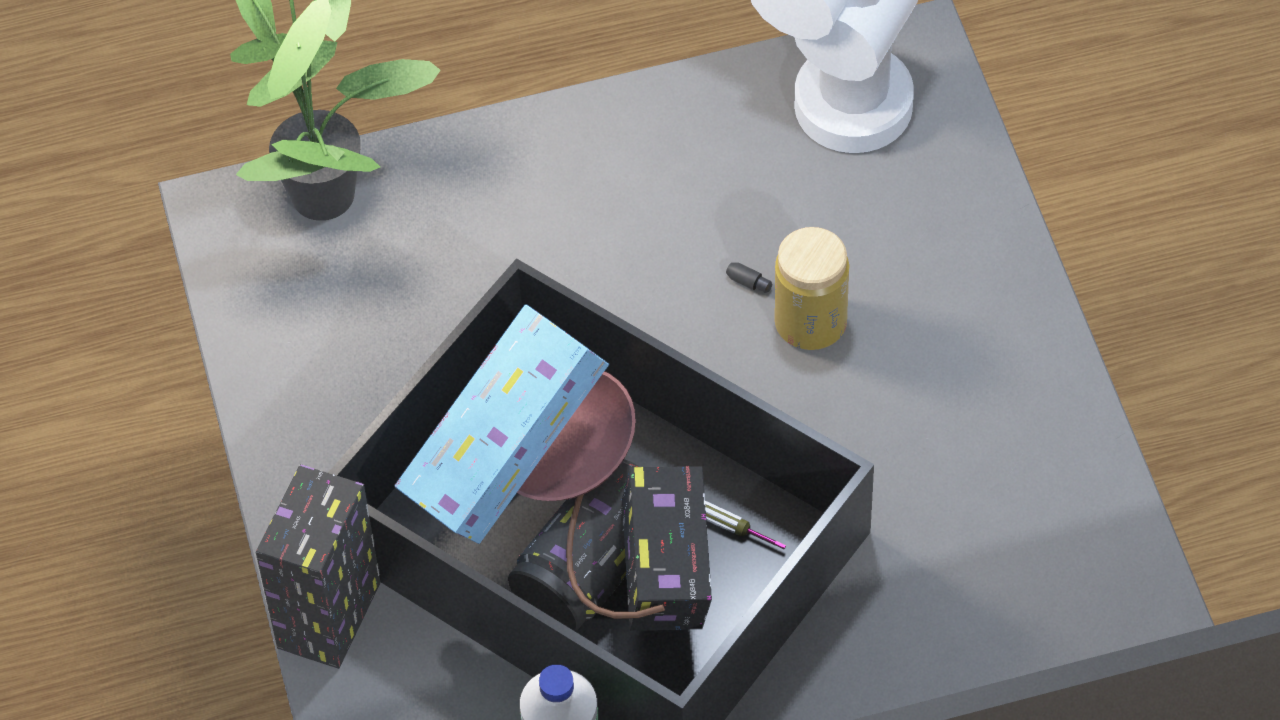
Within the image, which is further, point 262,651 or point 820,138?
point 262,651

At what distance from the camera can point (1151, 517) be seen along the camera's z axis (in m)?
3.350

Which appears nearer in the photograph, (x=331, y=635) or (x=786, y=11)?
(x=331, y=635)

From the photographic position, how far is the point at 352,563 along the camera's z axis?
3.224 m

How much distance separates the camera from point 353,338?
3483mm

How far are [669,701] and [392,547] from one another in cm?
30.7

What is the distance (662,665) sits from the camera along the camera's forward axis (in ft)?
10.741

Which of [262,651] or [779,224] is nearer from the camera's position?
[779,224]

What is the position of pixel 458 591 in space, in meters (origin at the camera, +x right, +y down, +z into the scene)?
(-0.162, 0.207, 3.234)

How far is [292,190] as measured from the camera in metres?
3.516

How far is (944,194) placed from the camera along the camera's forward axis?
3559 millimetres

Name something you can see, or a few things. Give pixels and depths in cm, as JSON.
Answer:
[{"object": "plug", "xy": [748, 277], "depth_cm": 349.0}, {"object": "box", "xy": [666, 547], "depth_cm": 317.6}]

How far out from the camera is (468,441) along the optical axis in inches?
126.67

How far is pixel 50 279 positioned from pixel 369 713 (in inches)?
47.87

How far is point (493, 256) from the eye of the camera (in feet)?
11.587

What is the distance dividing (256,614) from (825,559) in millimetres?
987

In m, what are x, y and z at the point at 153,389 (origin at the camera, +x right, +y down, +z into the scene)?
(-0.567, 0.034, 4.215)

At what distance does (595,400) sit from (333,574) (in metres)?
0.307
